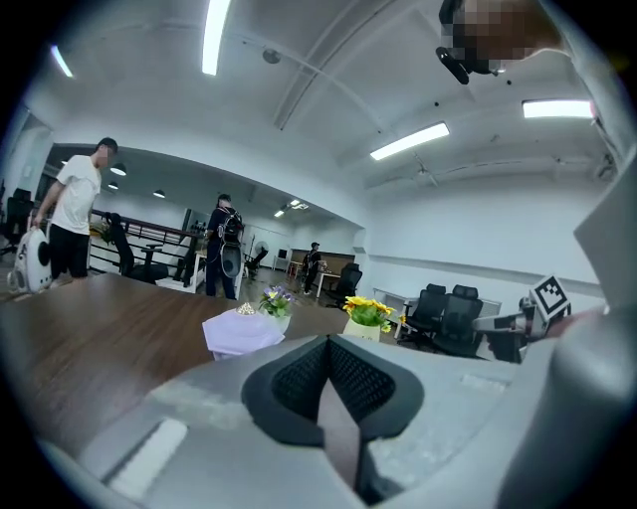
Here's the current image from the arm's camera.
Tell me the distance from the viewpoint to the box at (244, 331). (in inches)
That's 4.6 inches.
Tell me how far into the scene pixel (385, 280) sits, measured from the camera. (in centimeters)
That's 315.4 centimeters.
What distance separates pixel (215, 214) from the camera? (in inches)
Pixel (215, 214) sits about 64.3 inches away.
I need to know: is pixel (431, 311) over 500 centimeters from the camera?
nope
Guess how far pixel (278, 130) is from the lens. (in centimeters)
231.7 centimeters or so.
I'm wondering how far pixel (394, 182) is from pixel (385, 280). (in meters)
It comes to 2.172 meters.
